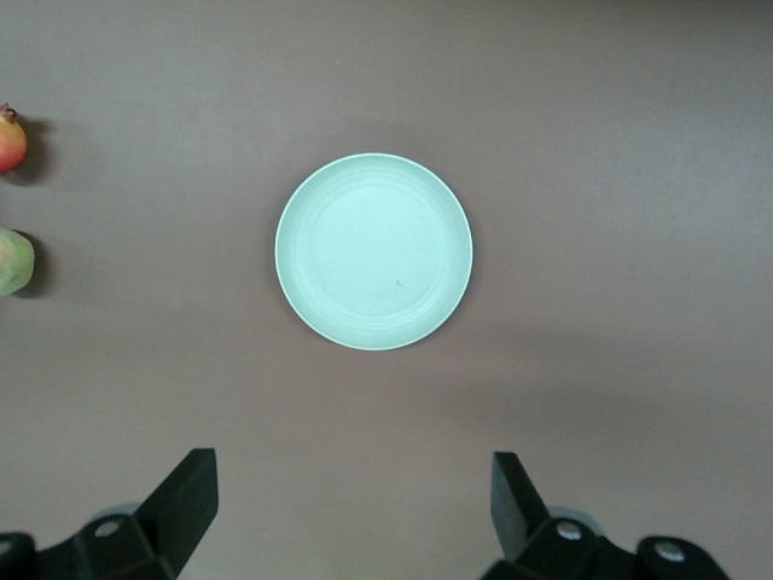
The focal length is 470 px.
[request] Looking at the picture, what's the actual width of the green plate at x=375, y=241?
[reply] 22.6cm, roughly.
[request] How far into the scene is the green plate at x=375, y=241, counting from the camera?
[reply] Depth: 55.2cm.
